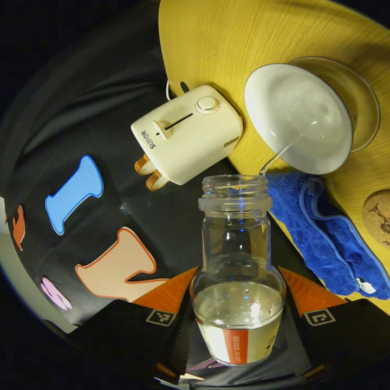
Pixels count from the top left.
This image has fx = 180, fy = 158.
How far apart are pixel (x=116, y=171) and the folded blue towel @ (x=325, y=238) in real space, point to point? around 53.4cm
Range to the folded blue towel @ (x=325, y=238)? around 21.3cm
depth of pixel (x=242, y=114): around 26.8cm
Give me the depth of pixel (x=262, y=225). around 8.6cm
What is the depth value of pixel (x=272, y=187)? around 24.9cm
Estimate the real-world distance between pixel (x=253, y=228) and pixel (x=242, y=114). around 26.4cm
